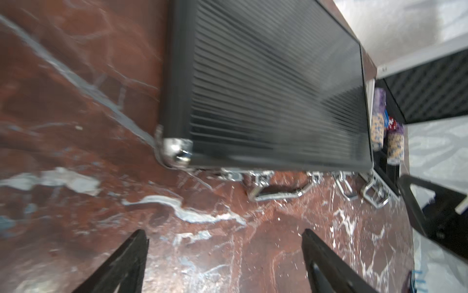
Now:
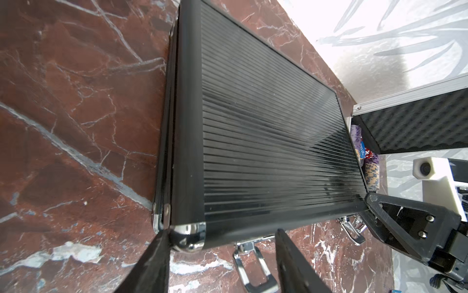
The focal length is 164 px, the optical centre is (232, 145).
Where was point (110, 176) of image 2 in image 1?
[106, 103]
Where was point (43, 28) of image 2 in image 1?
out of view
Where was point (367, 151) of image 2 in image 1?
[391, 120]
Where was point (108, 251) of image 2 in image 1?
[106, 184]
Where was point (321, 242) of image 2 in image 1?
[340, 211]
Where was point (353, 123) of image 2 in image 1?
[377, 86]
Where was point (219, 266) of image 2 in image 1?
[231, 219]
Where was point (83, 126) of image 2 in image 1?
[73, 40]
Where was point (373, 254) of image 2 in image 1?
[393, 232]
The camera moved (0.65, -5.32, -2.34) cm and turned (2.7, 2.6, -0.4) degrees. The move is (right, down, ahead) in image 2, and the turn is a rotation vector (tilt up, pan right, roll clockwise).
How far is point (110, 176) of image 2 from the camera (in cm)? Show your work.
In image 1: (106, 103)
Lens distortion: small
Without the rotation = (106, 103) rotated by (-2.7, -2.6, 0.4) degrees = (96, 109)
Disparity in y = 109 - 176 = -67 px
Pixels from centre = 109 - 145 = -36 px
Depth = (focal length * move down - pixels from centre * move ahead) / disparity = (164 * (-5.32) - (-36) * (-2.34)) / (-67) = (-872.48 - 84.24) / (-67) = -956.72 / (-67) = 14.3 cm
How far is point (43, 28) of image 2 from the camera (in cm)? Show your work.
In image 1: out of view, so can't triangulate
Estimated depth ≈ 13.7 cm
